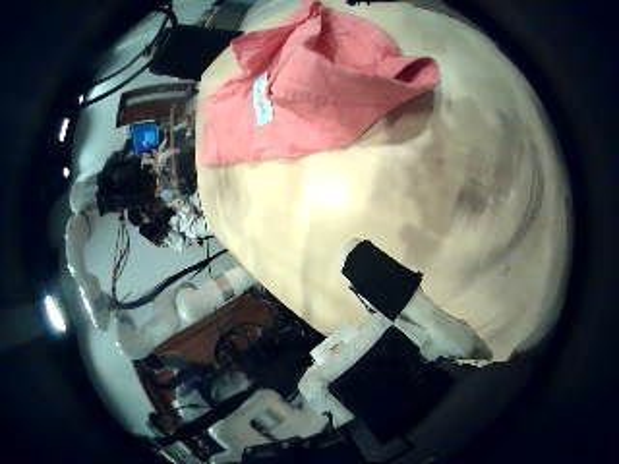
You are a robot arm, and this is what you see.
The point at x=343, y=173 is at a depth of 0.175 meters.
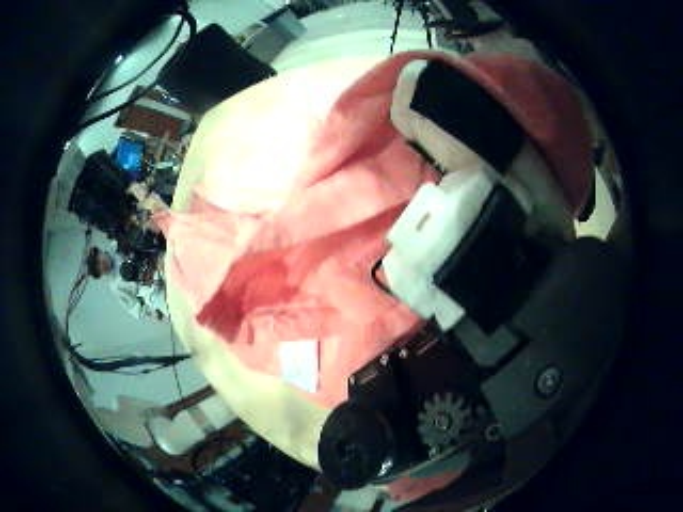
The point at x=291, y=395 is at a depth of 0.166 meters.
